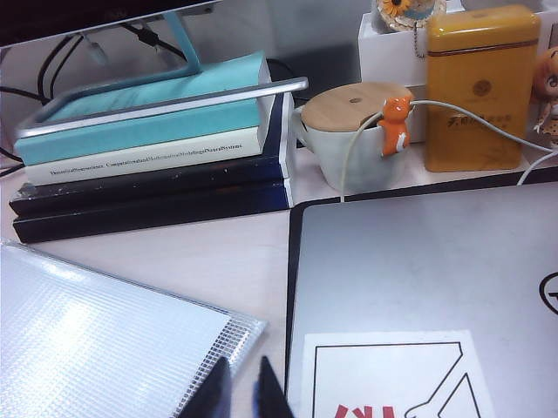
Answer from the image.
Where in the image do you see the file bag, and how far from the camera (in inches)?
(96, 349), 11.2 inches
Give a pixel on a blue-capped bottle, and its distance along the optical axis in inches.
I can't answer that: there isn't a blue-capped bottle in the photo.
